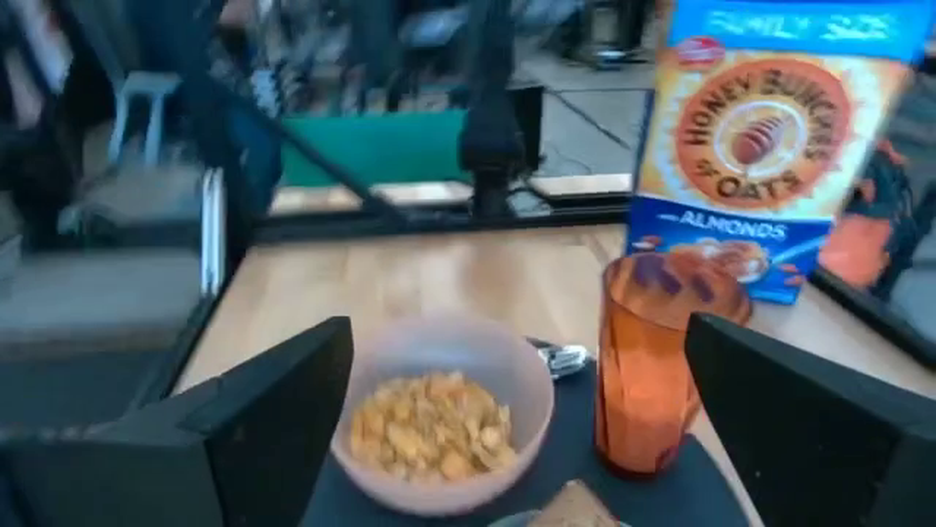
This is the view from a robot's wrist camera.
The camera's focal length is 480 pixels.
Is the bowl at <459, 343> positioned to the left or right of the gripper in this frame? left
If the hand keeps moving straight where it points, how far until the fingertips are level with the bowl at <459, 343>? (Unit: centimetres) 28.5
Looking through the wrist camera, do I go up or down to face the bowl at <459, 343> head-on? down
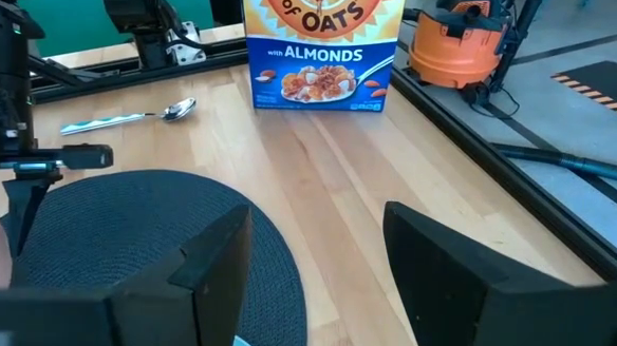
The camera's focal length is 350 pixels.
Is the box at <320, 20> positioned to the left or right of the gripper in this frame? right
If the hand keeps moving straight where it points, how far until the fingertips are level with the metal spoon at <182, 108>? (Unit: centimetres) 41.9
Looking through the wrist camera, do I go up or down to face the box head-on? up
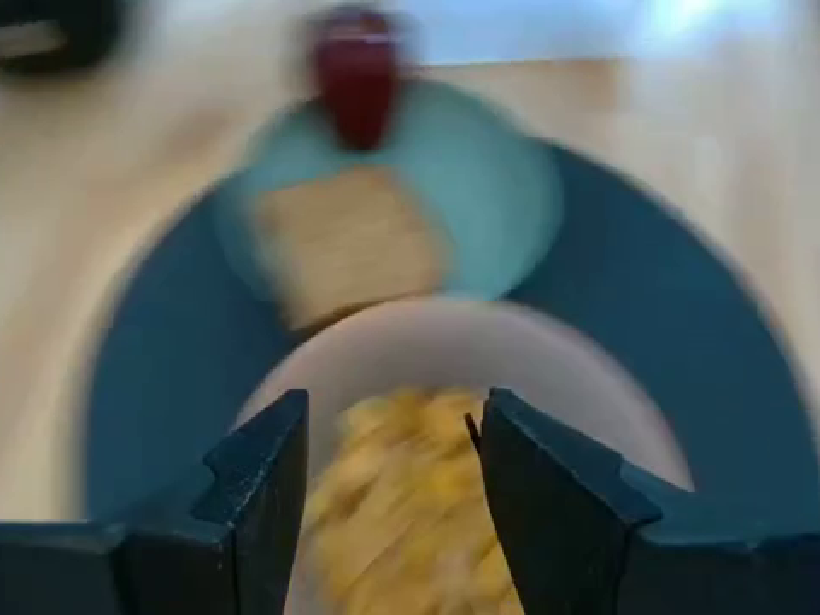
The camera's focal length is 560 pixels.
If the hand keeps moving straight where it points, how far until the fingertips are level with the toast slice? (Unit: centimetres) 20.7
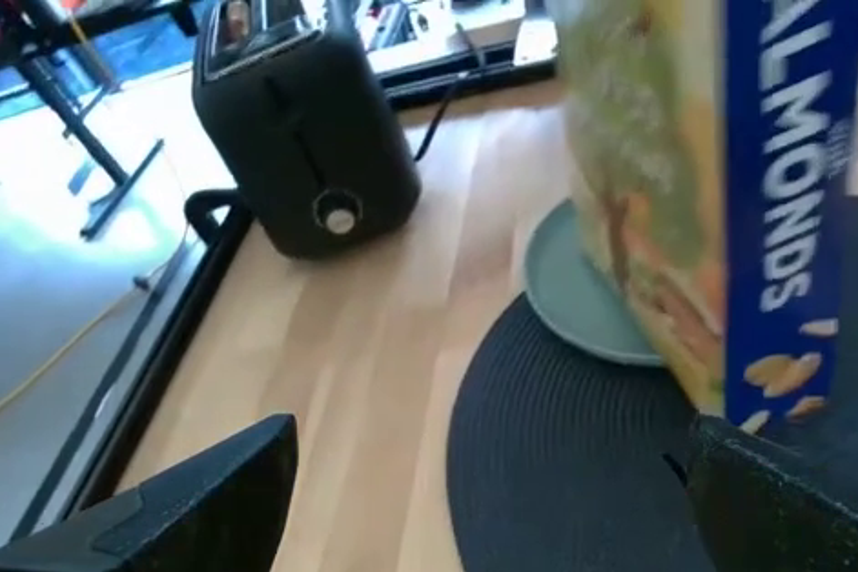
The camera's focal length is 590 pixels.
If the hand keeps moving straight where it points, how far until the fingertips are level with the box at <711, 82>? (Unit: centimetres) 9.9
